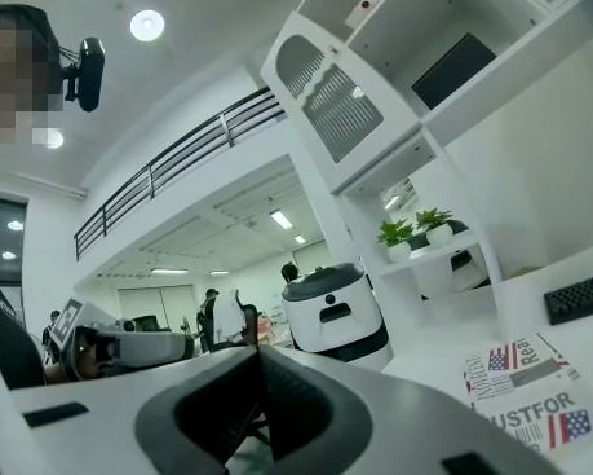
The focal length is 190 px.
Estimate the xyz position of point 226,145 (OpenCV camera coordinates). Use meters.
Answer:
(-0.911, -1.273, 2.434)

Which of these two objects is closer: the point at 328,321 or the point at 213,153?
the point at 328,321

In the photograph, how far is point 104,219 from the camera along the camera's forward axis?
8.655 ft

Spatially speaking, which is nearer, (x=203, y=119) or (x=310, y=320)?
(x=310, y=320)

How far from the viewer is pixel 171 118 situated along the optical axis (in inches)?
107.86

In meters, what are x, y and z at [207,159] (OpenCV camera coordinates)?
(-1.187, -1.093, 2.418)

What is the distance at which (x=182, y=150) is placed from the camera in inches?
98.67

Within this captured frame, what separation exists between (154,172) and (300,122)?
10.058ft

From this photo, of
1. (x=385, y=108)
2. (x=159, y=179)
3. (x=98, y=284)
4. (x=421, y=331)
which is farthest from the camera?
(x=98, y=284)

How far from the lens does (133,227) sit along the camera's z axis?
231.9 centimetres

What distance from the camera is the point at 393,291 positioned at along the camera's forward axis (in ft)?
1.74

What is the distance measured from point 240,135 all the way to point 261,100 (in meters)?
0.63

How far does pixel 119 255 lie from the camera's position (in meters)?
2.46

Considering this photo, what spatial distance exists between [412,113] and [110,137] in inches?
190.51

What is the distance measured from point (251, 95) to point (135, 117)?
2365 mm

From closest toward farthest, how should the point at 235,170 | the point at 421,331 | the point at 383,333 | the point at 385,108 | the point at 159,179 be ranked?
the point at 385,108, the point at 421,331, the point at 383,333, the point at 235,170, the point at 159,179

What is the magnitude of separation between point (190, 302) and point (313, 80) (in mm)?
5712

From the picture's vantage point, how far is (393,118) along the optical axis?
1.308 feet

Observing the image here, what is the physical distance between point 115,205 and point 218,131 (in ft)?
7.68

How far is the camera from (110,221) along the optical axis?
2.60 m

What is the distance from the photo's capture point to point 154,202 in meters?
2.29

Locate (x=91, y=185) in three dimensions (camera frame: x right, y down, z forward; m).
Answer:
(-4.439, -1.281, 2.835)

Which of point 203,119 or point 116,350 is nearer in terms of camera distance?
point 116,350
